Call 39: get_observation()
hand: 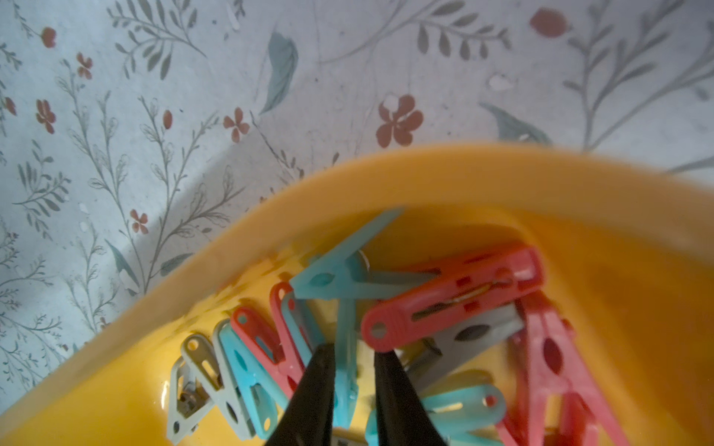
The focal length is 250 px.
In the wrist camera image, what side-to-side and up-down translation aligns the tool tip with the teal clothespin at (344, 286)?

0.004 m to the left / 0.026 m up

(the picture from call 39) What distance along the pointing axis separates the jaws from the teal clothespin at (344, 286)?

0.009 m

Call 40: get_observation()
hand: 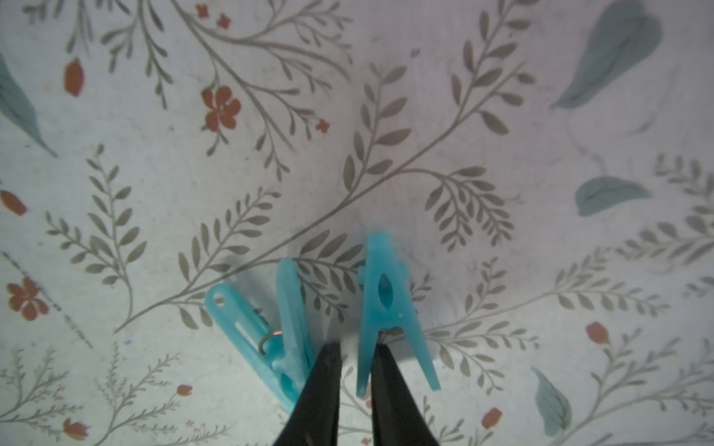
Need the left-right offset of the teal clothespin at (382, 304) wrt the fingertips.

0.009 m to the right

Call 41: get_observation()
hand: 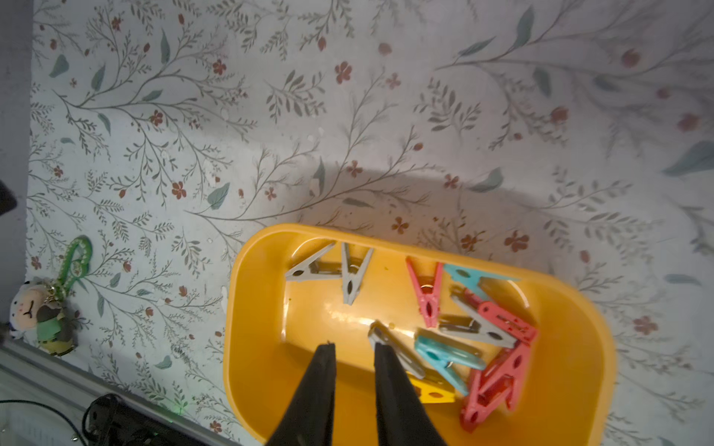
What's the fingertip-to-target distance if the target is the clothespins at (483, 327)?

0.154 m

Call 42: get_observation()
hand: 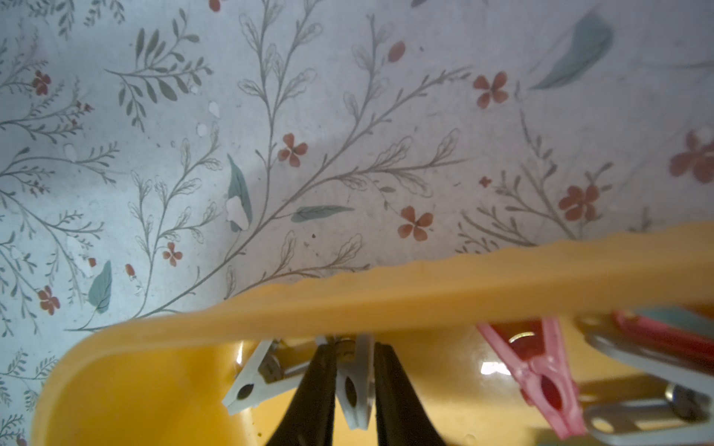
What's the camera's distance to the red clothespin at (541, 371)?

0.084 m

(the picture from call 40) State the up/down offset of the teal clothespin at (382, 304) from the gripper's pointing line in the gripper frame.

0.024 m up

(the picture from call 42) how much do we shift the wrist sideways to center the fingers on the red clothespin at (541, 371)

0.062 m to the right

